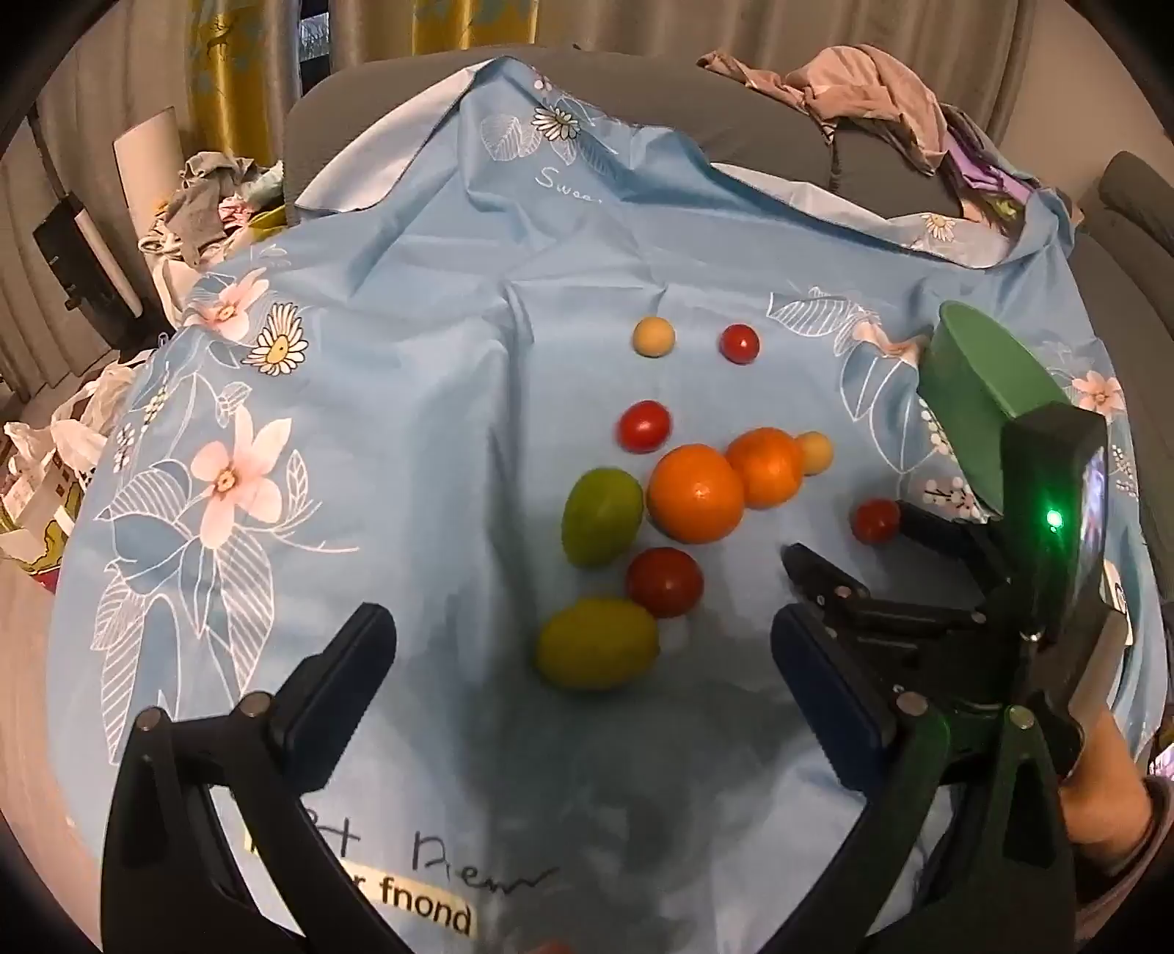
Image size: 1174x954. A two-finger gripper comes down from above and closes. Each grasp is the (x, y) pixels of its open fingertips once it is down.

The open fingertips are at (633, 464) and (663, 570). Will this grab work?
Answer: No

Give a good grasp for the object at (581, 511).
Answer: [[561, 484], [745, 539]]

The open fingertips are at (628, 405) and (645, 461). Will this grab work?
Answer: Yes

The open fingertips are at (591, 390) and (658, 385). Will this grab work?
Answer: No

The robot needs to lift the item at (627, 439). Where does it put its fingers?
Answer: [[586, 438], [697, 426]]

